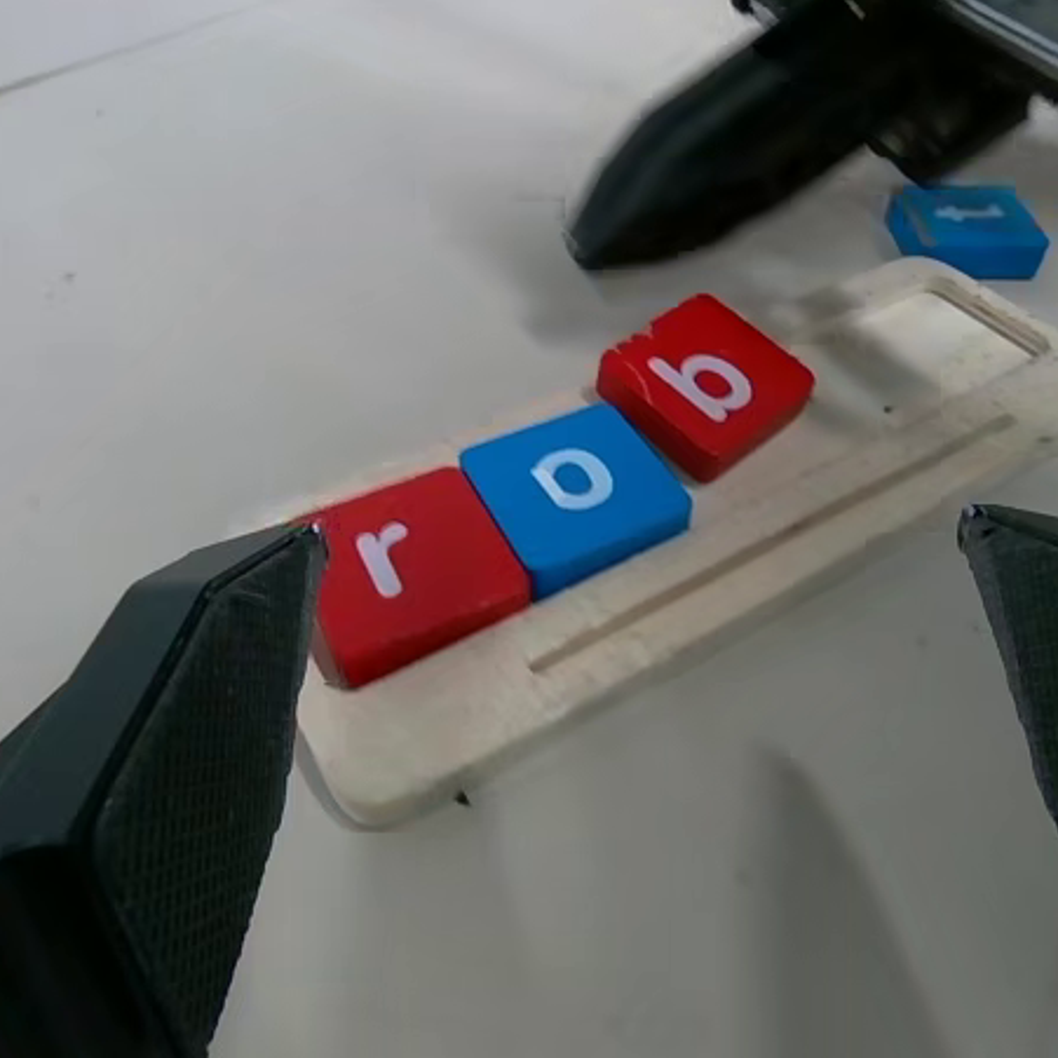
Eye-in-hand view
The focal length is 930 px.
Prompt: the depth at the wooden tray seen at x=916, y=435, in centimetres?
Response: about 17.4cm

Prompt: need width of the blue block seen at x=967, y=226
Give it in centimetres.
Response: about 3.5cm

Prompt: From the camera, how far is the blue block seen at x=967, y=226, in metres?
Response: about 0.216m

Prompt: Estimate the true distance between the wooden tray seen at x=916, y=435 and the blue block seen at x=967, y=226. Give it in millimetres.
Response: about 72mm

